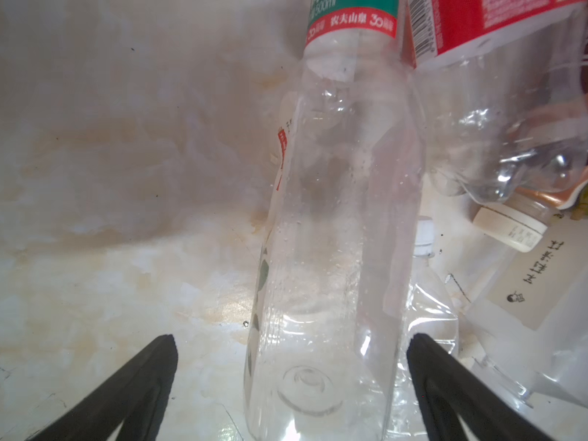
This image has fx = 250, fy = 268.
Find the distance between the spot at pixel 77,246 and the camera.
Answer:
13cm
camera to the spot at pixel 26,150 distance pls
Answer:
12cm
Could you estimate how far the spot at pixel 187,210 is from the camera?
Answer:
14cm
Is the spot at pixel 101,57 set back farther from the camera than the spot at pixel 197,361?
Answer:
no
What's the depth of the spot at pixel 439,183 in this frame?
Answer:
16cm
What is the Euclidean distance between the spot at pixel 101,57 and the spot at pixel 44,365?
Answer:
16cm
